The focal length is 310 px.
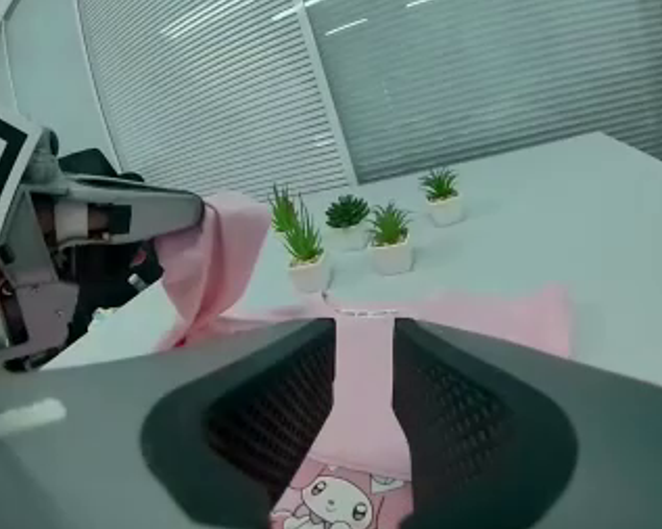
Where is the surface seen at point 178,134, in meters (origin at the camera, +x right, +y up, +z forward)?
(-0.597, 0.462, 1.090)

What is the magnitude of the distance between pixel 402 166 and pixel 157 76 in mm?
980

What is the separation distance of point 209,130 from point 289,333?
3.680 feet

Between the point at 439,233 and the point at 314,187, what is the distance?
60.8 centimetres

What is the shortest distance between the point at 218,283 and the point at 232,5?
0.966m

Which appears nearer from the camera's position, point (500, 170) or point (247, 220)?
point (247, 220)

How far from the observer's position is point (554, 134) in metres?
0.671

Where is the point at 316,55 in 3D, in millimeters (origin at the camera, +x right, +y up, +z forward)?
(-54, 575, 754)

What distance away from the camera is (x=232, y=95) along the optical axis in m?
0.922

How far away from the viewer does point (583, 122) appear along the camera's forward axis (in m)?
0.623

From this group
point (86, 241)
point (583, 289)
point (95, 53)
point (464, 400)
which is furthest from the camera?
point (95, 53)

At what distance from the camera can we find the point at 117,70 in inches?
41.31

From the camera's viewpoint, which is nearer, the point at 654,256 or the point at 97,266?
the point at 97,266

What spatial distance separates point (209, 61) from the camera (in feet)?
2.904

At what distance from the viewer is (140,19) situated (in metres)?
0.890

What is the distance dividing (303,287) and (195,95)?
36.18 inches

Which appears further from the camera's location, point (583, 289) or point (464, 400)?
point (583, 289)

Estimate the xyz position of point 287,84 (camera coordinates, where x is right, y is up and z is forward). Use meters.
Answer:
(-0.144, 0.527, 0.841)

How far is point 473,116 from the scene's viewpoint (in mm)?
722

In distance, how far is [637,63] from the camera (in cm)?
48.1

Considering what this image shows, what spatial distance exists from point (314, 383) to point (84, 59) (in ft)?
5.802

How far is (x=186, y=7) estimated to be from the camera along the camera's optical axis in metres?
0.805

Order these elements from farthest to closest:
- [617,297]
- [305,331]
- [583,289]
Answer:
[583,289] → [617,297] → [305,331]
